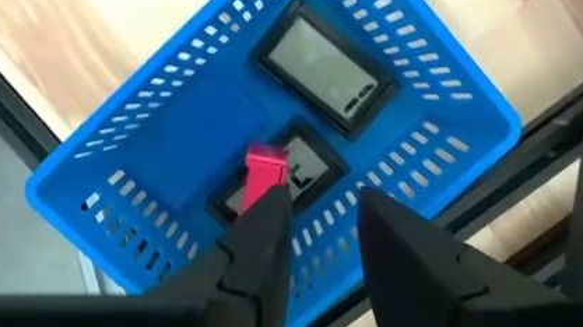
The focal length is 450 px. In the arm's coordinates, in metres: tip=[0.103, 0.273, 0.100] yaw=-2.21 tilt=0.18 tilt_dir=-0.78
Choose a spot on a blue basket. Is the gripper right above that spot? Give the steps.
Blue basket: at (122, 187)
Spot straight below the gripper: (300, 126)
Error right in the image ~ -0.082 m
Error up in the image ~ -0.027 m
Image right, in the arm's axes = (cos(yaw), sin(yaw)) = (cos(-2.21), sin(-2.21)) = (-0.597, -0.803)
Image up, in the arm's axes = (-sin(yaw), cos(yaw)) = (0.803, -0.597)
Move = error right * image right + error up * image up = -0.082 * (-0.597, -0.803) + (-0.027) * (0.803, -0.597) = (0.027, 0.082) m
Target = tip + move = (0.103, 0.273) + (0.027, 0.082) = (0.130, 0.355) m
Length of the move = sqrt(0.027**2 + 0.082**2) = 0.086 m
Lined up (within 0.02 m)? 0.086 >= 0.02, so no
